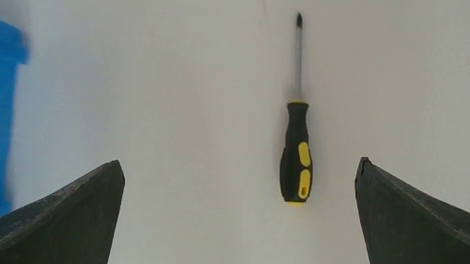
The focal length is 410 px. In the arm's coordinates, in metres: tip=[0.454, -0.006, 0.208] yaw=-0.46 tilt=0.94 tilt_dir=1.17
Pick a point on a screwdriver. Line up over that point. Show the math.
Screwdriver: at (296, 158)
Spot straight below the gripper: (255, 154)
Offset right in the picture ≈ 0.033 m
Offset up in the picture ≈ -0.003 m
Picture right, in the arm's axes = (cos(yaw), sin(yaw)) = (cos(-0.46), sin(-0.46)) = (0.896, -0.444)
Picture up, in the arm's axes = (-sin(yaw), cos(yaw)) = (0.444, 0.896)
Move = offset right * picture right + offset up * picture up = 0.033 * (0.896, -0.444) + (-0.003) * (0.444, 0.896) = (0.028, -0.017) m
Target = tip + move = (0.454, -0.006) + (0.028, -0.017) = (0.482, -0.023) m
Length of the move = sqrt(0.028^2 + (-0.017)^2) = 0.033 m
Already lined up (within 0.02 m)? 0.033 >= 0.02, so no
